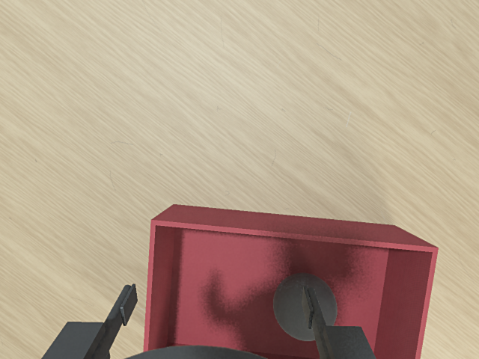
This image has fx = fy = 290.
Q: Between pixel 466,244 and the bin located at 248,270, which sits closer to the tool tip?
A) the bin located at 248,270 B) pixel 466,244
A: A
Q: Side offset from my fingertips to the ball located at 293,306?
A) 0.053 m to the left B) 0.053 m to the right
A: B
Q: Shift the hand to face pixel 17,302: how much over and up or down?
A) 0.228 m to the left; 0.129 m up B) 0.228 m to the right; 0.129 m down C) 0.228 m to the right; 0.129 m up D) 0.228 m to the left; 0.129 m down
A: D
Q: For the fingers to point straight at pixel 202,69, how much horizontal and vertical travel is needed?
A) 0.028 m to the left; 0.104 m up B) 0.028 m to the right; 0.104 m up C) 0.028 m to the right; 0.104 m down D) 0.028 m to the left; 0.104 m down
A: A
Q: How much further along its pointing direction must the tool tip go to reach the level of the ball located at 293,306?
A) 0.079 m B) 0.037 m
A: A
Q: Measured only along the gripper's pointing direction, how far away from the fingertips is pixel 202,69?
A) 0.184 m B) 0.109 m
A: A
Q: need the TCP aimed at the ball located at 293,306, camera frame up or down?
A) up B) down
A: B
